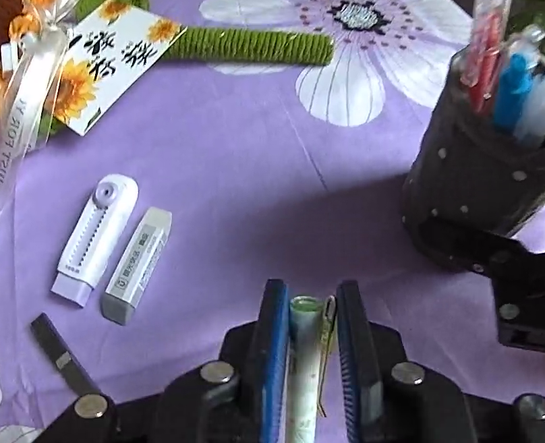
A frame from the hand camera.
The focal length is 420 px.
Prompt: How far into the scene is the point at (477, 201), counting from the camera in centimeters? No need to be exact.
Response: 15

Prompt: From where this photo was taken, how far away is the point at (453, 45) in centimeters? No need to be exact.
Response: 30

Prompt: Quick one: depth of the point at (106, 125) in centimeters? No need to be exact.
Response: 27

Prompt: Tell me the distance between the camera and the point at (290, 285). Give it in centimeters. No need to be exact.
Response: 21

